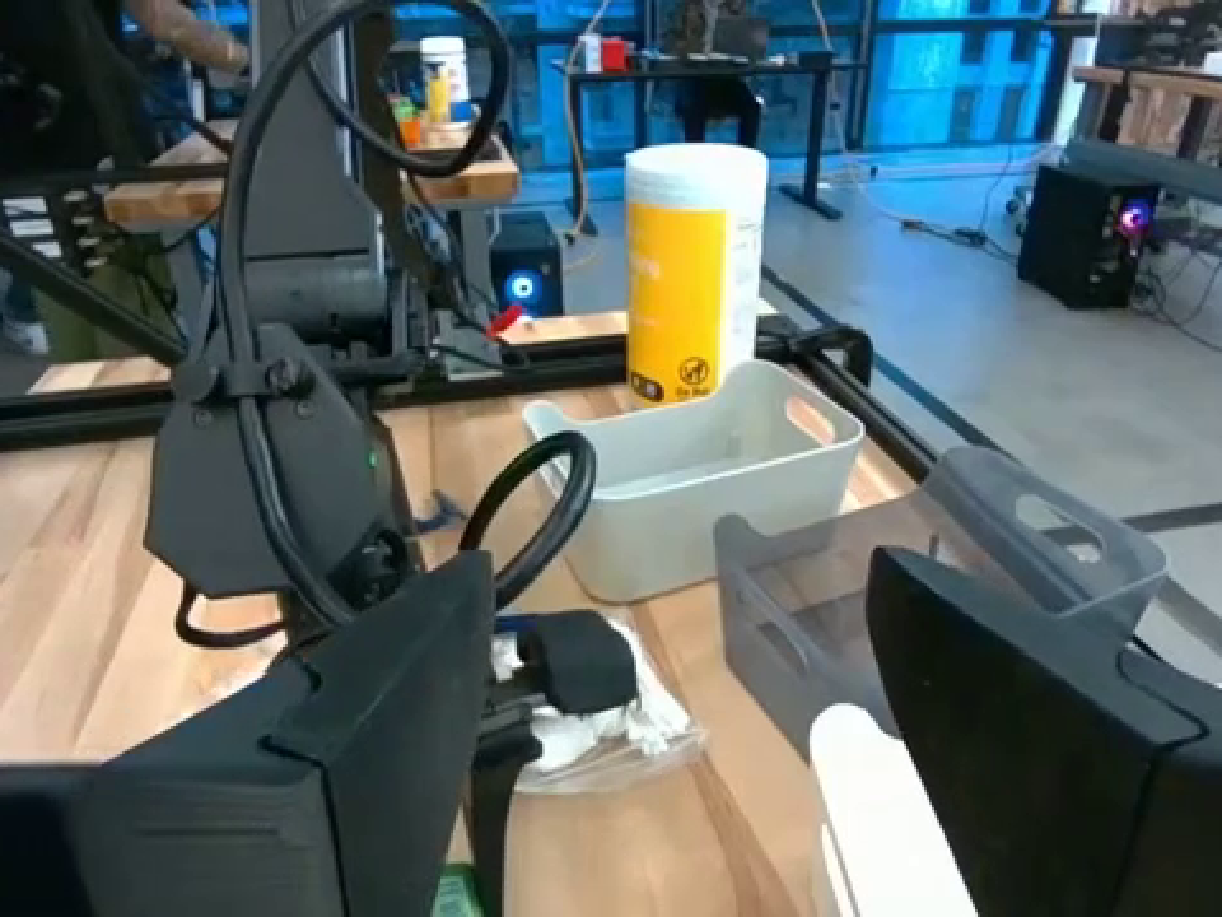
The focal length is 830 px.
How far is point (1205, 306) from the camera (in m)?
3.385
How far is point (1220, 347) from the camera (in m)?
3.066
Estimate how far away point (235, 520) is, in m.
0.227
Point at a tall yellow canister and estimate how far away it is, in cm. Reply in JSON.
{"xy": [693, 182], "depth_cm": 59.3}
